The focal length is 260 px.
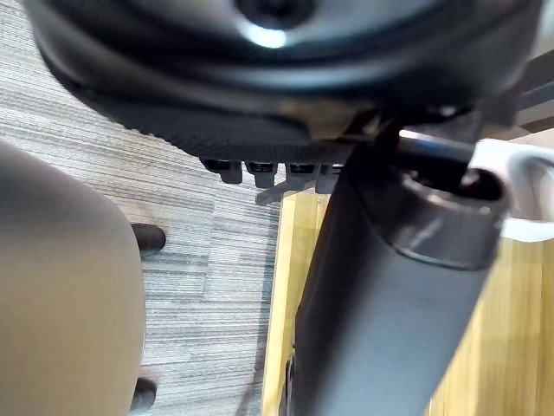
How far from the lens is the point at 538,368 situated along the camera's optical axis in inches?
11.77

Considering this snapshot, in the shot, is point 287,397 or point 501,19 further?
point 287,397

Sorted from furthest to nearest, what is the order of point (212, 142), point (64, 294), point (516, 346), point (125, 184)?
point (125, 184)
point (516, 346)
point (64, 294)
point (212, 142)

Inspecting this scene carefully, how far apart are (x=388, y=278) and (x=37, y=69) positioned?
65.4 cm

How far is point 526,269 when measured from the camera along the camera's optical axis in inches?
11.22

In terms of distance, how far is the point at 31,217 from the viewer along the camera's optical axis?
0.111m

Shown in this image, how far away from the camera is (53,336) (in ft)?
0.346

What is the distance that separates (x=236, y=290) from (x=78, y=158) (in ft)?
1.294

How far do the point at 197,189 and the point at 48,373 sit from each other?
47.8 cm

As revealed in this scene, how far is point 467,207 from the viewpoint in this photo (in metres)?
0.037

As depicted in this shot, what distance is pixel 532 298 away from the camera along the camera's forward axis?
0.291m

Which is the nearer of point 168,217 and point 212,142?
point 212,142

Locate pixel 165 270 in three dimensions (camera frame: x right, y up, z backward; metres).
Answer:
(-0.249, -0.101, -0.521)

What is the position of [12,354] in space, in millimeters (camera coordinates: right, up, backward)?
(-98, -47, -88)

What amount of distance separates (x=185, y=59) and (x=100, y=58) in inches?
0.56

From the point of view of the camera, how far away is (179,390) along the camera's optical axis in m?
0.528

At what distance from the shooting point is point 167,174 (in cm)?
52.4

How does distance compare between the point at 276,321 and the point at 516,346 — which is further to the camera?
the point at 276,321

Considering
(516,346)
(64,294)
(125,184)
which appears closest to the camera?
(64,294)

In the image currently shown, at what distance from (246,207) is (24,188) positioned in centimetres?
48.5

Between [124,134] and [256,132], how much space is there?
0.555 meters

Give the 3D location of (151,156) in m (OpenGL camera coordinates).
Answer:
(-0.271, 0.127, -0.511)

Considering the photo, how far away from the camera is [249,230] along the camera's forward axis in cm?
60.0
